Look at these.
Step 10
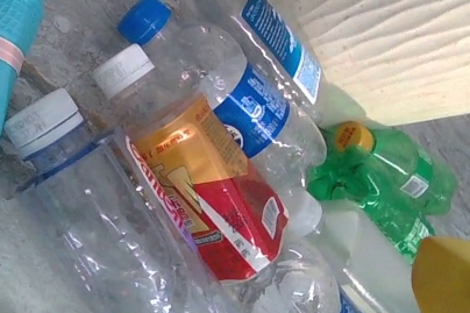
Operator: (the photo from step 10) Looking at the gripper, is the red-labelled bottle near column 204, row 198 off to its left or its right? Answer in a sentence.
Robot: To grasp the red-labelled bottle near column 204, row 198, the jaws have to slide right.
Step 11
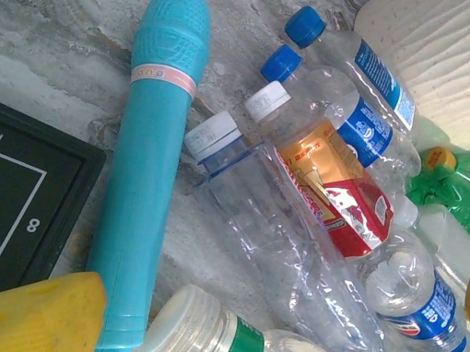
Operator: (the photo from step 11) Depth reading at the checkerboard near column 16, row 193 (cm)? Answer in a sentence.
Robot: The estimated depth of the checkerboard near column 16, row 193 from the camera is 13.6 centimetres.
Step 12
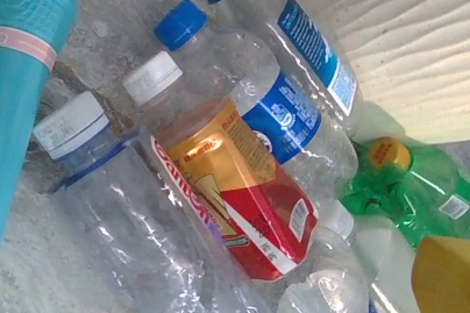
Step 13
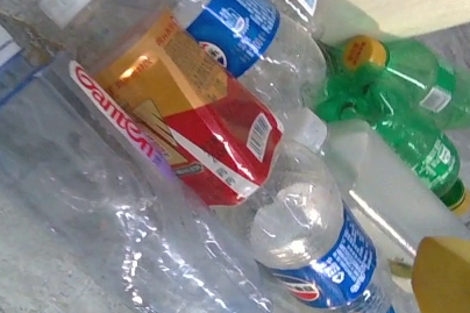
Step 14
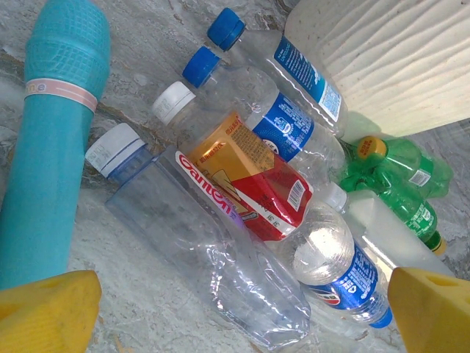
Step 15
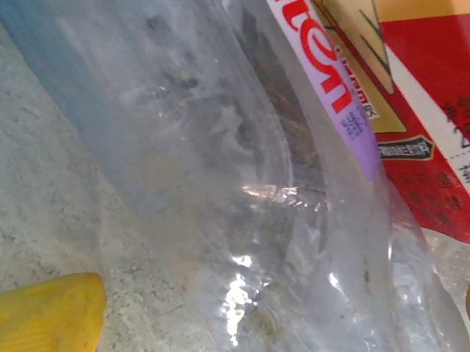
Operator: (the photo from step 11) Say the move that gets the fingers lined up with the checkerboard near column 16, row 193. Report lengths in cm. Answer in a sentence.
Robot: Lining the jaws up with the checkerboard near column 16, row 193 requires a translation of 10.1 centimetres left and 0.0 centimetres up.
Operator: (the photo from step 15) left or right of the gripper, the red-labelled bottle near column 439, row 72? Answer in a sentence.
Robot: To bring the tool in line with the red-labelled bottle near column 439, row 72, nudge it right.
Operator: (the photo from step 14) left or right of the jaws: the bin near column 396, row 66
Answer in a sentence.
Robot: Relative to the end effector, the bin near column 396, row 66 falls on the right.
